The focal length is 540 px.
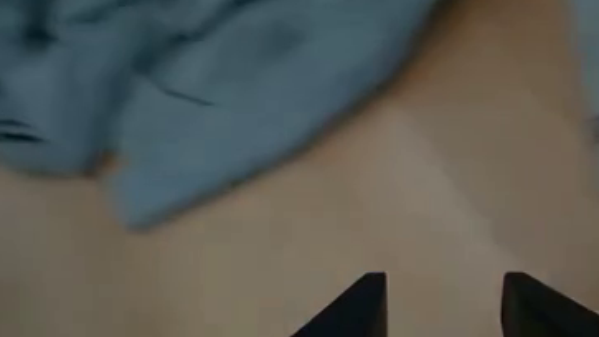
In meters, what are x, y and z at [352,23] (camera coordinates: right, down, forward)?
(0.020, -0.053, 0.200)

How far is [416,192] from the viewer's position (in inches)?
7.58

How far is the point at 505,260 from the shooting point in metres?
0.170

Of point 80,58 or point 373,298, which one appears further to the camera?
point 80,58

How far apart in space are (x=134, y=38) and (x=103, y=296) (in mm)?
113

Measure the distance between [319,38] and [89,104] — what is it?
110 millimetres

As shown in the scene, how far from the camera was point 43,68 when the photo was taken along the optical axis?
0.266 meters

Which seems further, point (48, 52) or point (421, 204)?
point (48, 52)

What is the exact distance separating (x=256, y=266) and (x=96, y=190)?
9.9cm

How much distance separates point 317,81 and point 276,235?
0.204 ft

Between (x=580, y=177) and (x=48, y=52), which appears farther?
(x=48, y=52)

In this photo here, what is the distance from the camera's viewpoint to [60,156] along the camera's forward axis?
264mm

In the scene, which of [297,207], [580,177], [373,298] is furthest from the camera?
[297,207]

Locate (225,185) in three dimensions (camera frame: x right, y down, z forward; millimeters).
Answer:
(-30, 7, 231)

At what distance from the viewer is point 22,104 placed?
0.267m

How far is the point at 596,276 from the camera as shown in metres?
0.155

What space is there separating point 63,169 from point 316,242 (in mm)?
132

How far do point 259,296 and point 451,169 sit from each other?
8.9 cm

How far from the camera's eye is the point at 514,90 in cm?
18.5

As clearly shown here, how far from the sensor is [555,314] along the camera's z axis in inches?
2.99

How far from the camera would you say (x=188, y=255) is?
0.234 metres

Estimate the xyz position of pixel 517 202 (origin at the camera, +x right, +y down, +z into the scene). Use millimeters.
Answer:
(74, 11, 174)

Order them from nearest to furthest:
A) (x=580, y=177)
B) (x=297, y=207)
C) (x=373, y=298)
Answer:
1. (x=373, y=298)
2. (x=580, y=177)
3. (x=297, y=207)
